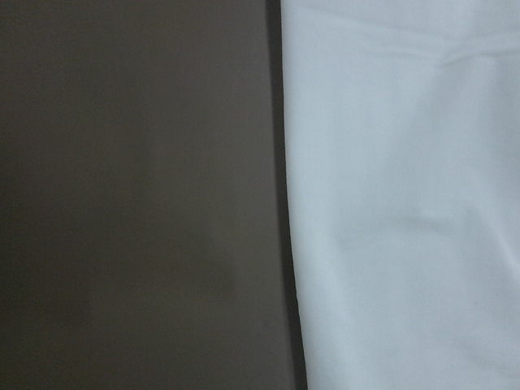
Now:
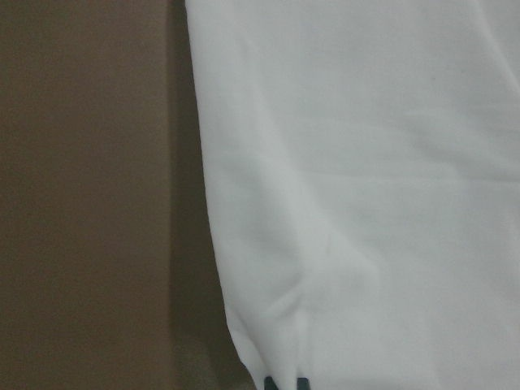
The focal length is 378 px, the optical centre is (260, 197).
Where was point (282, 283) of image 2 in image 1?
out of view
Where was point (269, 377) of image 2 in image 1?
out of view
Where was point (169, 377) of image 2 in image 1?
out of view
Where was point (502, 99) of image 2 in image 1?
out of view
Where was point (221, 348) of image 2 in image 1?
out of view
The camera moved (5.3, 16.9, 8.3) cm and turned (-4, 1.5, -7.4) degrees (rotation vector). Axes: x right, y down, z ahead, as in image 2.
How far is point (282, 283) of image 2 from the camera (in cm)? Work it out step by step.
Same point in image 1: out of view, so can't triangulate
Depth ≈ 15.8 cm
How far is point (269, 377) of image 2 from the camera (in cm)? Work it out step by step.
Same point in image 1: out of view, so can't triangulate
Depth ≈ 15.0 cm
